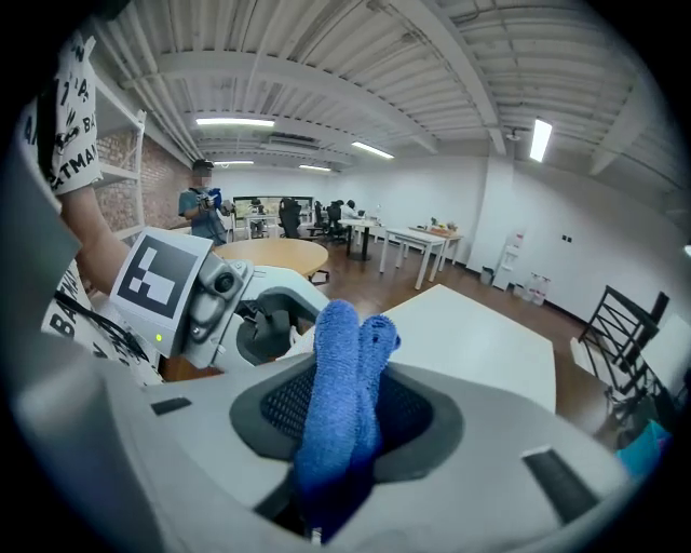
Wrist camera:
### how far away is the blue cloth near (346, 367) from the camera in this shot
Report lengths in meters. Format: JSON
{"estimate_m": 0.07}

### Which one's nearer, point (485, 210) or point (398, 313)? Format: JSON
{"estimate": "point (398, 313)"}

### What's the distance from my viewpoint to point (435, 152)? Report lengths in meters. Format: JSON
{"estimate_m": 2.97}

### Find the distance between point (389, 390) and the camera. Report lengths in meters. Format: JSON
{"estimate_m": 0.07}

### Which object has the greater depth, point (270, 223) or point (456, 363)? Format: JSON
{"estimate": "point (270, 223)"}

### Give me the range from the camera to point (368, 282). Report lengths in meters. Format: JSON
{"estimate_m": 2.43}

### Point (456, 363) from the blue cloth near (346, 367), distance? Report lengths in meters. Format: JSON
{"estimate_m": 0.44}

